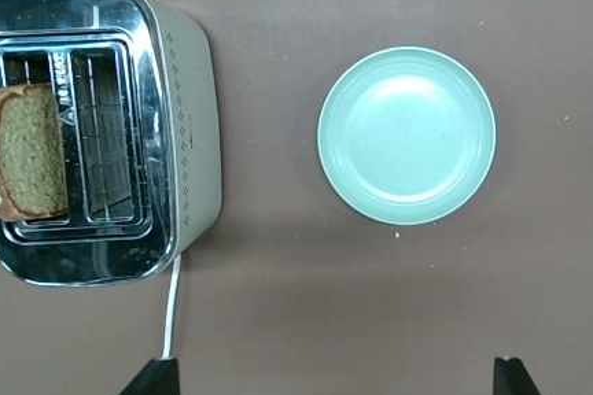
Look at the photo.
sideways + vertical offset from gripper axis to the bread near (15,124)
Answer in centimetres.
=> Left: 25.7 centimetres / up: 7.4 centimetres.
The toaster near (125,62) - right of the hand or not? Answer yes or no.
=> No.
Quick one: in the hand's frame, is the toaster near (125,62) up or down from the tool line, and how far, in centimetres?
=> Up: 12.2 centimetres.
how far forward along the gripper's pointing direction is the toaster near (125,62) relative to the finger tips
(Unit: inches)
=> 10.3 inches.
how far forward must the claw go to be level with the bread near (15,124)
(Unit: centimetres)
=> 23.7 centimetres.
